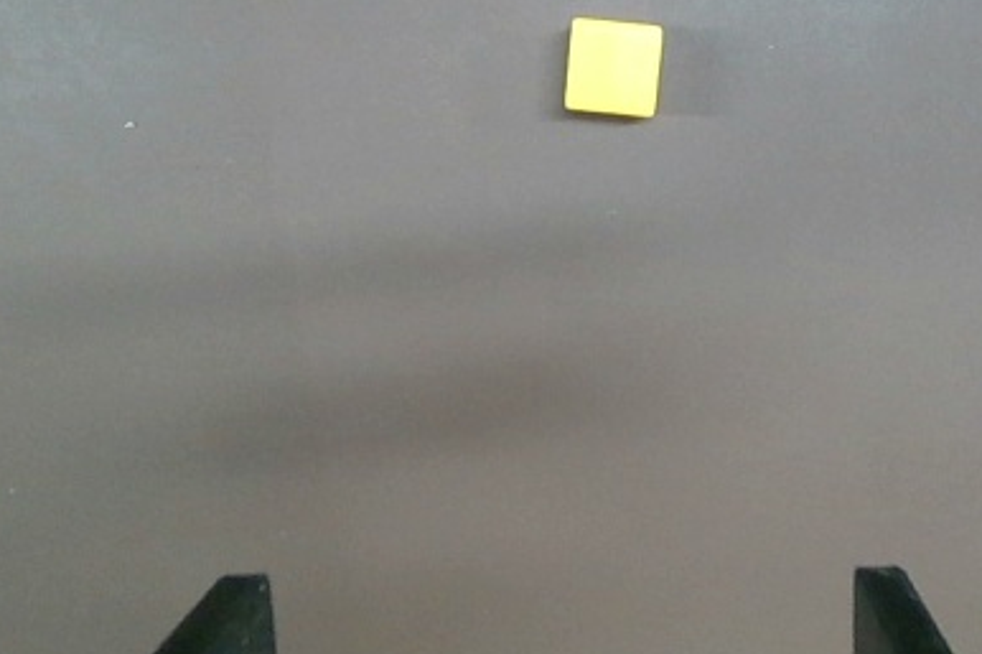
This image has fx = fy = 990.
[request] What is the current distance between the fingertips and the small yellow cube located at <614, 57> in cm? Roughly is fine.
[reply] About 42 centimetres.
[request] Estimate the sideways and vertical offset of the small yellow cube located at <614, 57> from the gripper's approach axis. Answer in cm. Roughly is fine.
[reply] Right 1 centimetre, up 11 centimetres.
